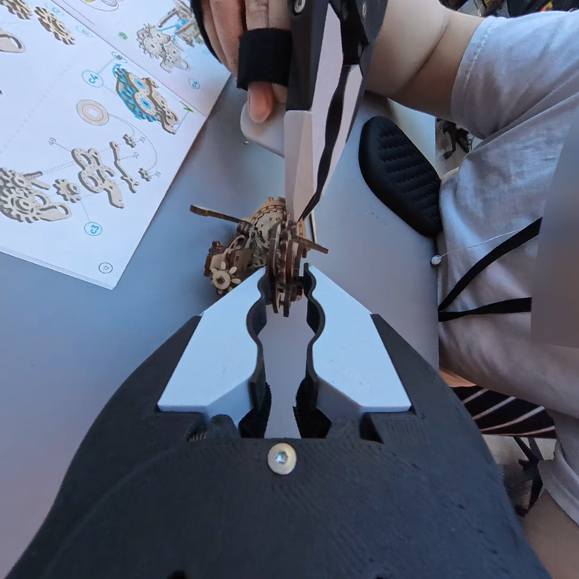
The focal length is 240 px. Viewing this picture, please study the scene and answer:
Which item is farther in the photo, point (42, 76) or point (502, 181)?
point (502, 181)

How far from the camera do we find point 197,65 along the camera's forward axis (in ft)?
0.649

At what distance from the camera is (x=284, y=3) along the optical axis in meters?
0.117

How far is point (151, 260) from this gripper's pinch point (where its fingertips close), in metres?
0.088

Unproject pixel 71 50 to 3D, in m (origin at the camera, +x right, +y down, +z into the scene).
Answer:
(-0.131, -0.144, 0.146)

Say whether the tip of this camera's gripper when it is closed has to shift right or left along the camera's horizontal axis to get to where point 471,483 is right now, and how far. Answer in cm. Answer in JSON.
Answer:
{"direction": "right", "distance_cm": 3.8}

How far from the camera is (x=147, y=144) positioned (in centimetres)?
16.2

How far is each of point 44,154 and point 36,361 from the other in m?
0.111

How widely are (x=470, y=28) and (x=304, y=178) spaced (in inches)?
13.69

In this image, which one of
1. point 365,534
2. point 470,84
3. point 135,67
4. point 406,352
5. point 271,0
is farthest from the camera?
point 470,84

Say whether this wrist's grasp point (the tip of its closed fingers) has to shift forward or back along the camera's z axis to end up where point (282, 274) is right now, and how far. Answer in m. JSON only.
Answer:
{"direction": "back", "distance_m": 0.030}

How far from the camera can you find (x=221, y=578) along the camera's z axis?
37mm

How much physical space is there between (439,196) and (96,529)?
449 millimetres

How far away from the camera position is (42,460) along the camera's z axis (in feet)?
0.372

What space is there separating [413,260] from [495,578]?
13.58 inches

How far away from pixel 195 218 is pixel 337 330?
0.140m

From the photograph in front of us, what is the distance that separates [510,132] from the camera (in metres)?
0.296

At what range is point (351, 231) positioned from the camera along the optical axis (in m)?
0.275

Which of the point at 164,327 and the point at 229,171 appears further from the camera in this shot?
the point at 229,171

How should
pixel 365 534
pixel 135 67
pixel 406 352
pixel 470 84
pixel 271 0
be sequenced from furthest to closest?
pixel 470 84 > pixel 135 67 > pixel 271 0 > pixel 406 352 > pixel 365 534

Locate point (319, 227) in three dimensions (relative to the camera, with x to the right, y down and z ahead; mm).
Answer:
(30, -63, 246)

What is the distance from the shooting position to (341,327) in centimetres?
8.8

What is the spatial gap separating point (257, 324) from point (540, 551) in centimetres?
37.4

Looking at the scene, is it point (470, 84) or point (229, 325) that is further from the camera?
point (470, 84)

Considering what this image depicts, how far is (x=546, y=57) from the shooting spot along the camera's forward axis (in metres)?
0.256

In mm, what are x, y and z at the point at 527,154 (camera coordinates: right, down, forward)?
(277, -157, 282)

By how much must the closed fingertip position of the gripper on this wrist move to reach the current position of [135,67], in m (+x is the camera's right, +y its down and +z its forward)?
(-0.106, -0.140, 0.016)
